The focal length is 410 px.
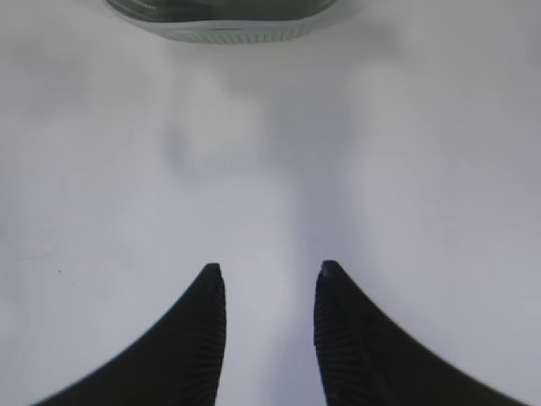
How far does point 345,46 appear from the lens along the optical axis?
1.040 feet

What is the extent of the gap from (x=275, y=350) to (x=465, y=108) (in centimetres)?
24.3

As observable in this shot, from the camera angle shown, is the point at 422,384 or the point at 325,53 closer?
the point at 422,384

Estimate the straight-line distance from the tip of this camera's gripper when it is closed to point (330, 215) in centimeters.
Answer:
21.3

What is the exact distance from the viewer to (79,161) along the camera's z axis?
12.97 inches

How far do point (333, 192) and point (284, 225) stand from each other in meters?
0.047

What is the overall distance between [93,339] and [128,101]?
0.645 ft

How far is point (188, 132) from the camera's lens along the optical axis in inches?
12.80

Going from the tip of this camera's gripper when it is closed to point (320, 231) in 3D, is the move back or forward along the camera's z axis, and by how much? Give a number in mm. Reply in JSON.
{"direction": "forward", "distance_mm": 209}

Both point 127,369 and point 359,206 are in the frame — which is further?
point 359,206

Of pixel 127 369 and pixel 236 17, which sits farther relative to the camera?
pixel 236 17

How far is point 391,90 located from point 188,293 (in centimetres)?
26.8

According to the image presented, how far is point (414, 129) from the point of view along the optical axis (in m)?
0.322

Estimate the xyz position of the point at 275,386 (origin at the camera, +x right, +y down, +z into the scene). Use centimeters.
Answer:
(0.3, 16.5, 34.5)

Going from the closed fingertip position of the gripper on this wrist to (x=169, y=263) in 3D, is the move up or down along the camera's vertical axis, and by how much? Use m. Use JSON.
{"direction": "down", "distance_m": 0.036}

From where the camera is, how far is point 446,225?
1.077 feet

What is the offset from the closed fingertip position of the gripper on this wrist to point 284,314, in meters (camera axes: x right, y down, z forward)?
(0.011, 0.078, 0.217)

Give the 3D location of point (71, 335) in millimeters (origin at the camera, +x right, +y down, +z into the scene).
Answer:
(-165, 122, 344)

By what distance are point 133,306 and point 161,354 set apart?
29.1 centimetres

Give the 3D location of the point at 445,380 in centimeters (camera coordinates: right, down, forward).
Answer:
(2.7, 3.0, 6.5)

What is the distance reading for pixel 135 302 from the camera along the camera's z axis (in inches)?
13.39

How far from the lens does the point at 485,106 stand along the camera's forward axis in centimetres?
31.9

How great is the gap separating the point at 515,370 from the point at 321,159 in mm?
234

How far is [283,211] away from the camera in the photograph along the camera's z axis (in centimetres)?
33.0

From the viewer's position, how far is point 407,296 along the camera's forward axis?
0.335 m
